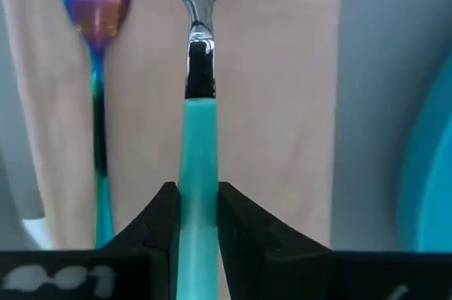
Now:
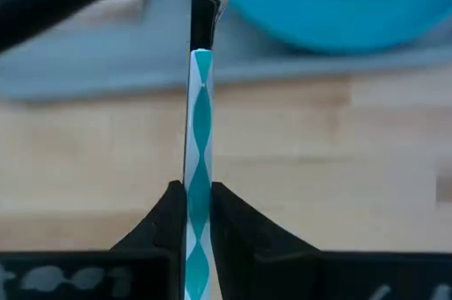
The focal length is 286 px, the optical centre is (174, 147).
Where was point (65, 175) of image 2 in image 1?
out of view
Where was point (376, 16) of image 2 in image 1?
out of view
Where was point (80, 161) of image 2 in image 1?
out of view
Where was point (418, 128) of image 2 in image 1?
out of view
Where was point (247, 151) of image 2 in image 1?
out of view
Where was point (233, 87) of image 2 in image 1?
out of view
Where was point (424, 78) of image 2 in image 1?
out of view
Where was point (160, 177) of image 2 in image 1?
out of view
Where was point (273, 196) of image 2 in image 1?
out of view
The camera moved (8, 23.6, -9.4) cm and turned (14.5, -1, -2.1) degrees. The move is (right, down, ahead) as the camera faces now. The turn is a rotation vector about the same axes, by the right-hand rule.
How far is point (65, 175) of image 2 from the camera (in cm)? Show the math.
In image 1: out of view, so can't triangulate
Depth by eye ≈ 24.5 cm
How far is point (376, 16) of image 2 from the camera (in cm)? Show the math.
In image 1: out of view, so can't triangulate
Depth by eye ≈ 22.6 cm
